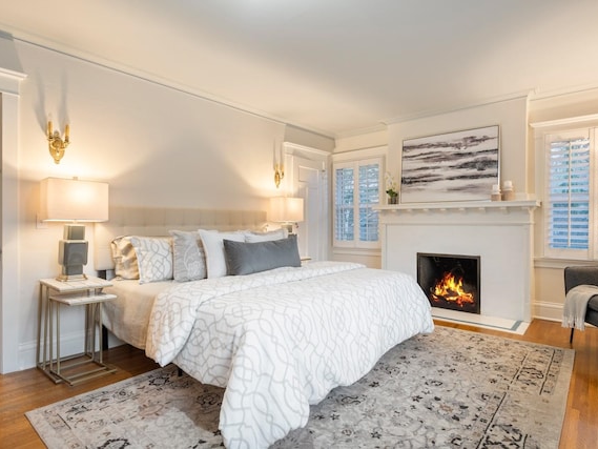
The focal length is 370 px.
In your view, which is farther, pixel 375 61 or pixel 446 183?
pixel 446 183

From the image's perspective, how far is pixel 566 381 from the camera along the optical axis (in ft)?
8.07

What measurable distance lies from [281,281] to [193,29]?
194cm

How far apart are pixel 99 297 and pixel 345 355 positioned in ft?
5.88

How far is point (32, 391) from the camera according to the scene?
2367mm

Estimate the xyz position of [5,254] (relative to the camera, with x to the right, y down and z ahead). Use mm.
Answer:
(-2136, 222, 2693)

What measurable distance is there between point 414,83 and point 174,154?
2.53 m

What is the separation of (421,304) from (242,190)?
7.88 feet

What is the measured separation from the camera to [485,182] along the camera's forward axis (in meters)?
4.21

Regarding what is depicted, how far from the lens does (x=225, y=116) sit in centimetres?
423

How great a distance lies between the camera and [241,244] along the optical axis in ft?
10.1

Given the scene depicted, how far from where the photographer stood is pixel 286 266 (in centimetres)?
330

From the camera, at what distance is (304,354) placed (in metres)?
1.95

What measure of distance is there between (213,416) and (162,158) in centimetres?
250

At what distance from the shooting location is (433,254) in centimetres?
460

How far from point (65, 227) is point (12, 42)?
4.58ft

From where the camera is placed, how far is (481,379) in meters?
2.52

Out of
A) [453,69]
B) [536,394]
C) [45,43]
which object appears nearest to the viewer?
[536,394]

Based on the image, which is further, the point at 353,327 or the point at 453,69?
the point at 453,69

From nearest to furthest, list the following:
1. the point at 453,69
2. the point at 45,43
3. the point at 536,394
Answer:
the point at 536,394
the point at 45,43
the point at 453,69

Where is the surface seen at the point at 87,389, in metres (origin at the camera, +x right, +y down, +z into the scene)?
(-1.37, 1.07, 2.40)

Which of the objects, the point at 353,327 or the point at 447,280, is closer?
the point at 353,327

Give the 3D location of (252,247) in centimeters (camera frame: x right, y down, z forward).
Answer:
(-39, 20, 311)
